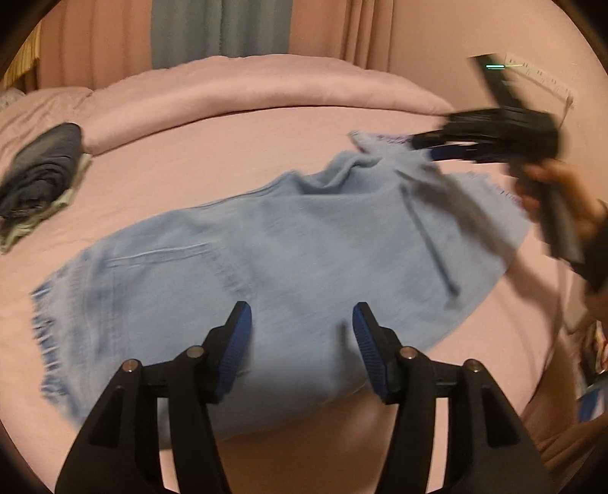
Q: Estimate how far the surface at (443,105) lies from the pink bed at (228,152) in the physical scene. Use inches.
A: 31.1in.
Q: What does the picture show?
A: A light blue denim garment lies spread on a pink bed, with a black gripper open in the foreground and a hand holding another black gripper device at the right.
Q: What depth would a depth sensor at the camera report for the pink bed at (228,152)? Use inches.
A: 12.0in.
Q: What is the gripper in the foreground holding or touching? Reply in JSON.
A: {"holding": null, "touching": null}
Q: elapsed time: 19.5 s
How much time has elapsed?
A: 19.5 s
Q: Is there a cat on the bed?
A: No, there isn't.
